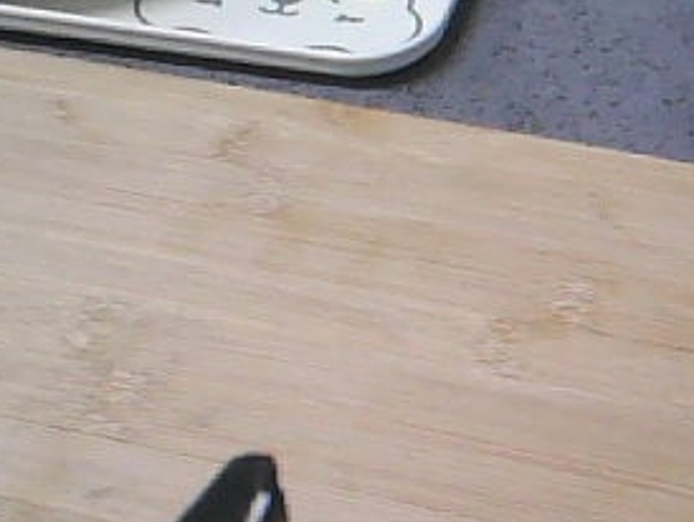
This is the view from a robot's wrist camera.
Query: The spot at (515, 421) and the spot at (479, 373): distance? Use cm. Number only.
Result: 1.8
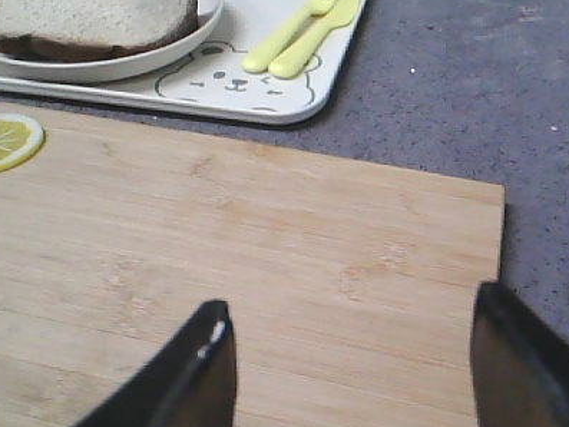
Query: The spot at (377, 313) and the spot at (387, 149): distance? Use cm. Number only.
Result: 15.1
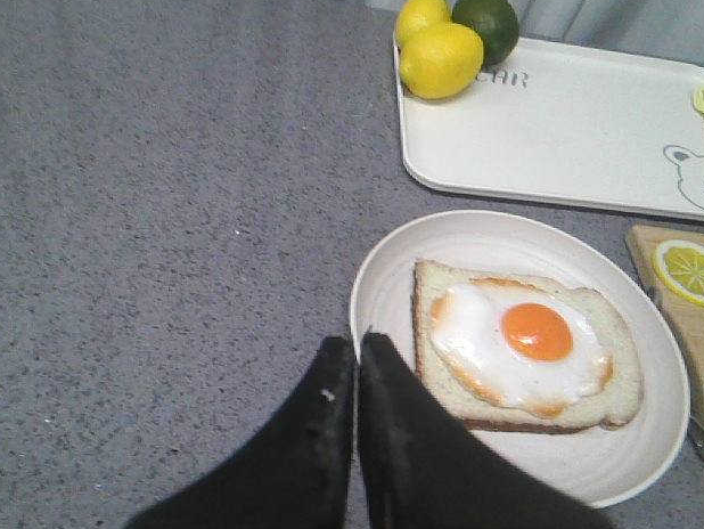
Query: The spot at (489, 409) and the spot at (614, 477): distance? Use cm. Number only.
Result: 7.2
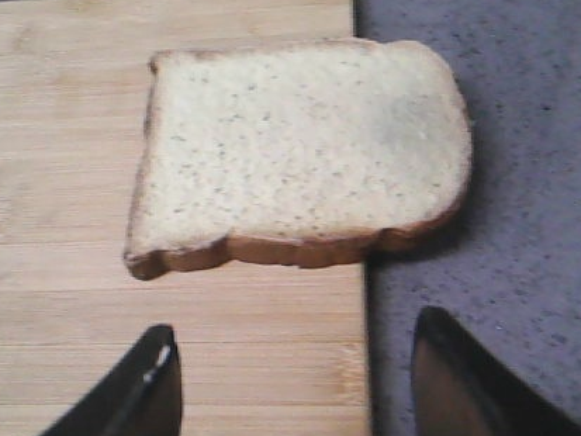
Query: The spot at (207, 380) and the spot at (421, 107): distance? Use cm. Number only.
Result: 13.8
